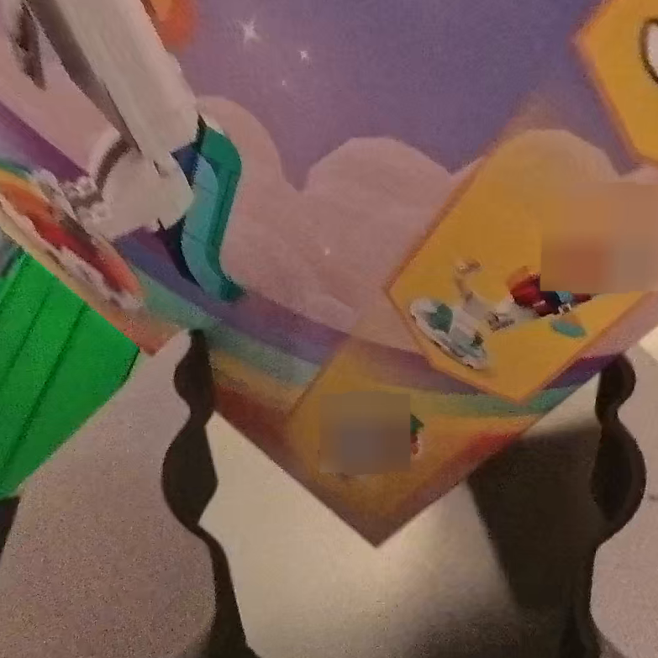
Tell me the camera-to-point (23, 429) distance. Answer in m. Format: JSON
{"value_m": 0.496}
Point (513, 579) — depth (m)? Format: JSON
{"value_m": 0.155}
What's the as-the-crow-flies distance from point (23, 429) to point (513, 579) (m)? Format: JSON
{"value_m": 0.426}
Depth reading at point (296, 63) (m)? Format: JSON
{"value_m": 0.108}
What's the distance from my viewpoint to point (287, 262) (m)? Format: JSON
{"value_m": 0.125}
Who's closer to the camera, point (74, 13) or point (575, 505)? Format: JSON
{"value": "point (74, 13)"}
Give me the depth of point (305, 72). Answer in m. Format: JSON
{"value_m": 0.108}
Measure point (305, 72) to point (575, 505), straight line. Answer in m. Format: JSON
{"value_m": 0.110}
